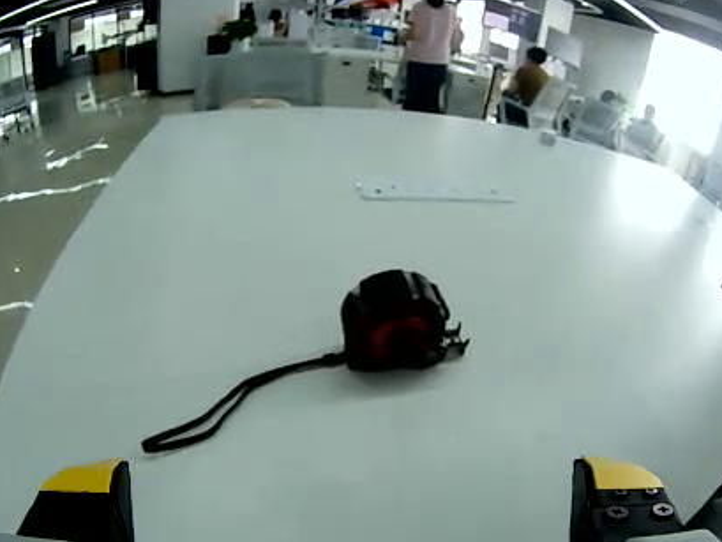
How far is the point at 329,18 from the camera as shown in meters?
5.16

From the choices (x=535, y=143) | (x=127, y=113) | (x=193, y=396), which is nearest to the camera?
(x=193, y=396)

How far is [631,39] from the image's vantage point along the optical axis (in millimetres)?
3877

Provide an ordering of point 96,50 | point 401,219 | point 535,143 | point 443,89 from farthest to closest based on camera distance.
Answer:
point 96,50 > point 443,89 > point 535,143 > point 401,219

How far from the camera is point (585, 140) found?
3552mm

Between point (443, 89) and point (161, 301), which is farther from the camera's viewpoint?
point (443, 89)

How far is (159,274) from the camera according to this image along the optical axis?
1.273 ft

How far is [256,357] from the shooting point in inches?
12.50

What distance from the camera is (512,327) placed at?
0.38 meters

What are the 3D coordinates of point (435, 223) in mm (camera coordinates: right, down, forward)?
(109, -71, 542)

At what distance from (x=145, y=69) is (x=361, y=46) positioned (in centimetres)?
314.5

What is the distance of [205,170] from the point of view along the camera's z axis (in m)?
0.61

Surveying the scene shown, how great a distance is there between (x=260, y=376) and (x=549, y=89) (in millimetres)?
3779

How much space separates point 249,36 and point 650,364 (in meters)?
4.21

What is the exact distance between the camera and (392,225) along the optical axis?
0.52 m

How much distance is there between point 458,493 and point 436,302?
151 mm

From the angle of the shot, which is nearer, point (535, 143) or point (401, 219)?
point (401, 219)

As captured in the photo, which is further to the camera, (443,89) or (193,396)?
(443,89)

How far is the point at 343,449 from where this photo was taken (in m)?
0.26

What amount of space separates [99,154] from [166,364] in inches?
131.35

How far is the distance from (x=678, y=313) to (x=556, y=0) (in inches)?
261.95

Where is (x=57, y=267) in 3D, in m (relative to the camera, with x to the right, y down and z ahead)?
(-0.400, -0.009, 0.373)

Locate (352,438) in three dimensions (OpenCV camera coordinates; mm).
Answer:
(-7, 128, 265)
